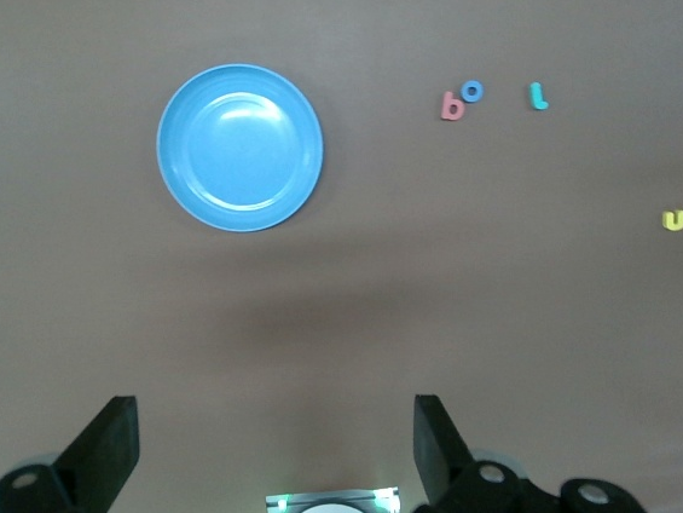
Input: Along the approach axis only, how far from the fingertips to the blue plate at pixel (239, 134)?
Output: 0.42 m
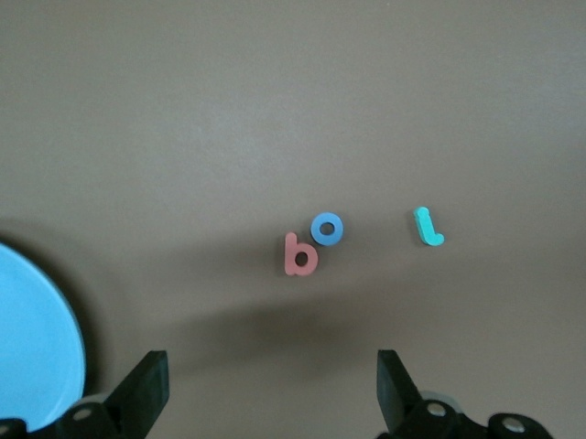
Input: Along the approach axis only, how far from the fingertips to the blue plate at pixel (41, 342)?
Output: 0.09 m
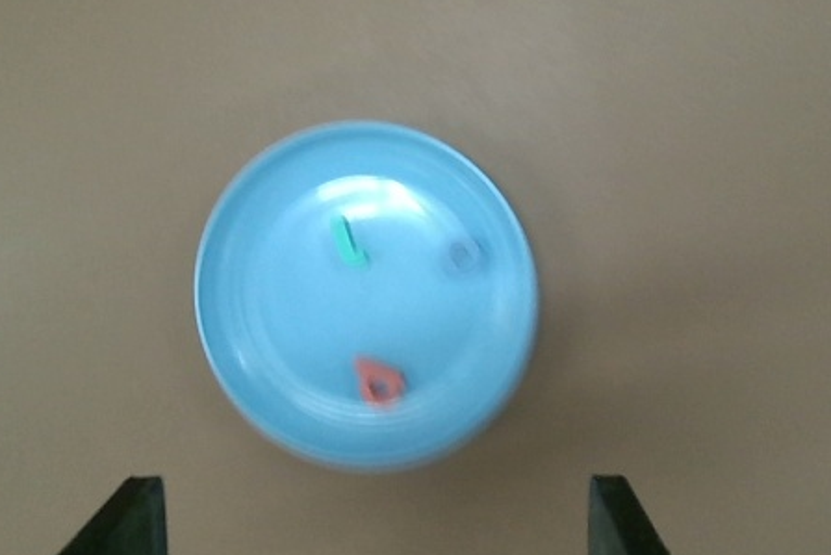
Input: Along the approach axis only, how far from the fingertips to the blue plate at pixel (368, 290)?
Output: 0.26 m
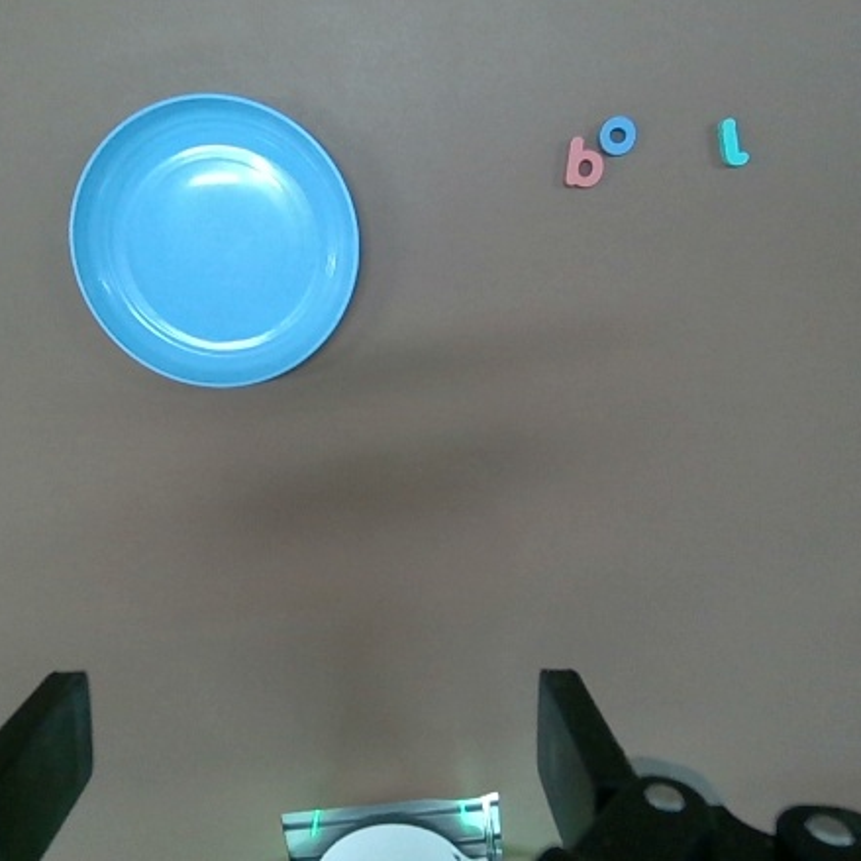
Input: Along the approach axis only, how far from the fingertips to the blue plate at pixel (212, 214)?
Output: 0.38 m
